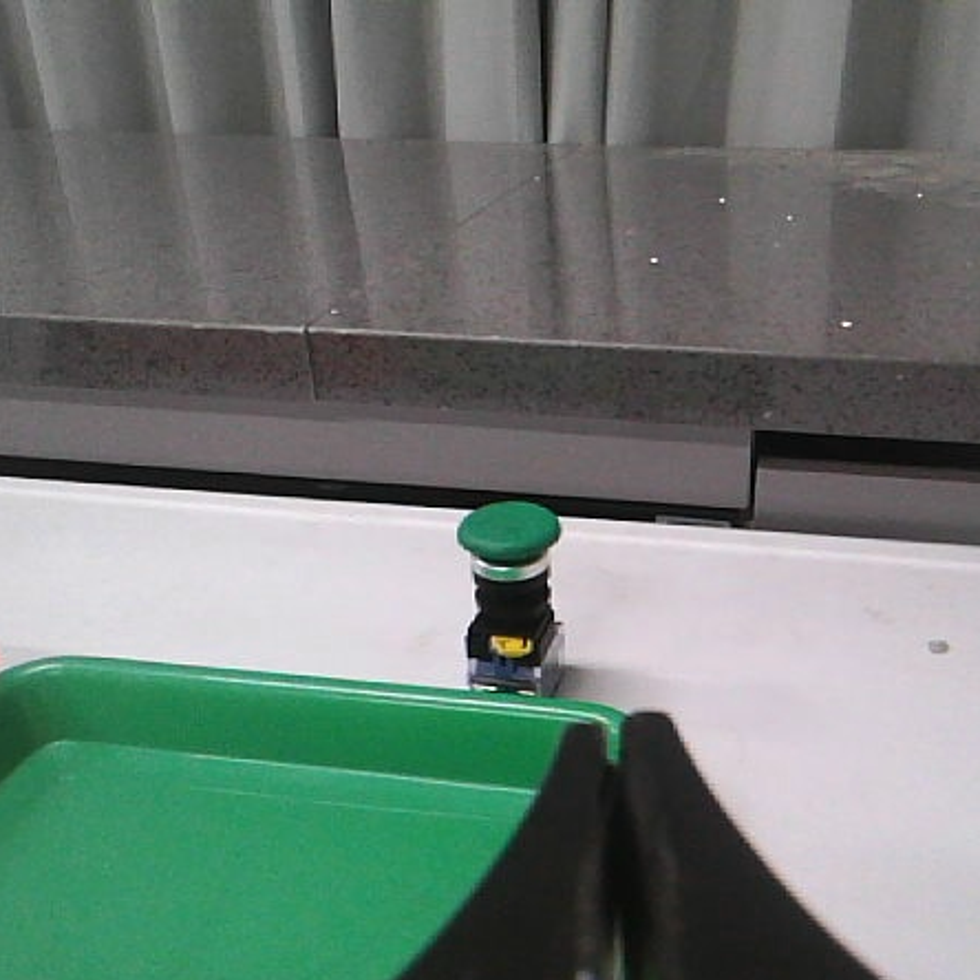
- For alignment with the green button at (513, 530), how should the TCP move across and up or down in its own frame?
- Left: 1.5 inches, then down: 3.0 inches.
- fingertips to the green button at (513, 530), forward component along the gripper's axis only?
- About 10.6 inches.
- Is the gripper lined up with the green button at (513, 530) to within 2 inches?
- No.
